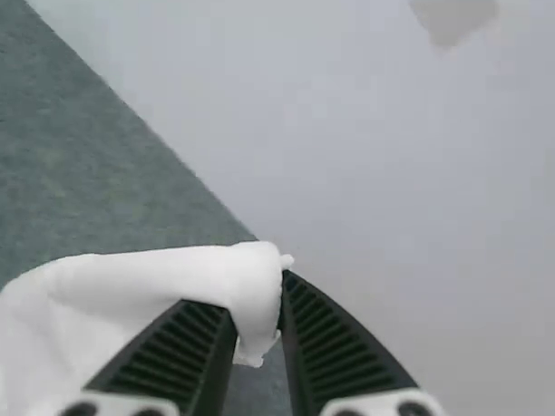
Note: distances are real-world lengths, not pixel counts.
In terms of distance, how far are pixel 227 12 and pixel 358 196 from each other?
255mm

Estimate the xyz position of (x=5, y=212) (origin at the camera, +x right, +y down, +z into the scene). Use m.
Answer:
(-0.243, 0.004, 0.375)

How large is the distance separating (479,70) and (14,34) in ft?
1.645

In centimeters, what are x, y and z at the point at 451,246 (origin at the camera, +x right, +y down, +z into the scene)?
(20.7, 4.5, 48.3)

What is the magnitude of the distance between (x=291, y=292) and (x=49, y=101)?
1.460ft

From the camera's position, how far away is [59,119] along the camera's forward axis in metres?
0.454

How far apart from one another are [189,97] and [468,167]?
1.099 ft

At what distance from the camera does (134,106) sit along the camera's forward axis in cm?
53.2

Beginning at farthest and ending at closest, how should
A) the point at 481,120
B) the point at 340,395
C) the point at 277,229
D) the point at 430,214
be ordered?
the point at 277,229, the point at 430,214, the point at 481,120, the point at 340,395

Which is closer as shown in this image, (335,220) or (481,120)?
(481,120)

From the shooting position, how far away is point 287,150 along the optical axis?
1.655ft

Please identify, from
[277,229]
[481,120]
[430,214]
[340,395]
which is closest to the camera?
[340,395]

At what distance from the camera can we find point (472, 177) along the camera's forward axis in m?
0.441

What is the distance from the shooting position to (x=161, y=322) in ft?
0.323

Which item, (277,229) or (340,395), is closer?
(340,395)

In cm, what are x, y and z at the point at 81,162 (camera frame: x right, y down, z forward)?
(-21.0, -4.9, 44.7)

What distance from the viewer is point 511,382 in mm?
544

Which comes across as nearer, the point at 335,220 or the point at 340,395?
the point at 340,395

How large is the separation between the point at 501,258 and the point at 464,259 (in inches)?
1.52

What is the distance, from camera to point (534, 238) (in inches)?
17.36

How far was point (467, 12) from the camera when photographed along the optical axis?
0.381 meters

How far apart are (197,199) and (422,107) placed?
11.52 inches

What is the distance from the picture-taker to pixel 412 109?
43.3 centimetres
